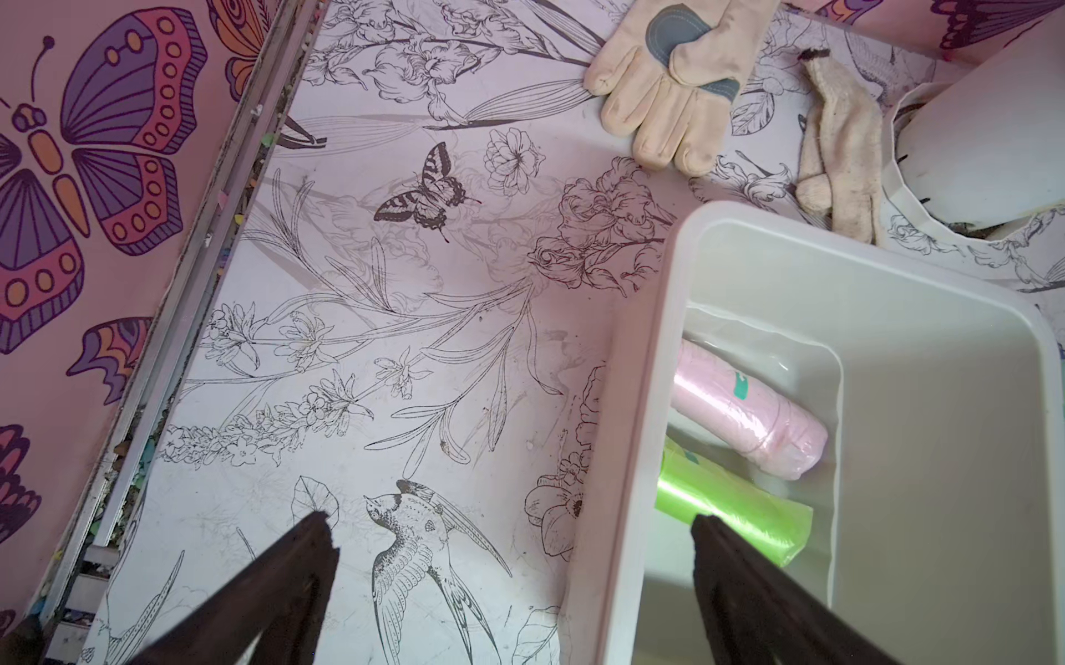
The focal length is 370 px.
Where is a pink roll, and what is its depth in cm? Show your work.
Pixel: (771, 430)
Endpoints: (724, 440), (762, 382)
Size in pixels = √((762 − 724)² + (440 − 382)²) = 69 px
Physical size ≈ 5.0 cm
Distance from the camera = focal length × physical size ÷ size in pixels = 370 × 5.0 ÷ 69 = 26.8 cm
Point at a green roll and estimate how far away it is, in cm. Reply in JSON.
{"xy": [700, 488], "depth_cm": 25.8}
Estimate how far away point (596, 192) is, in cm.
34.1
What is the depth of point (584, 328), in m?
0.32
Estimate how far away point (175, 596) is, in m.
0.26
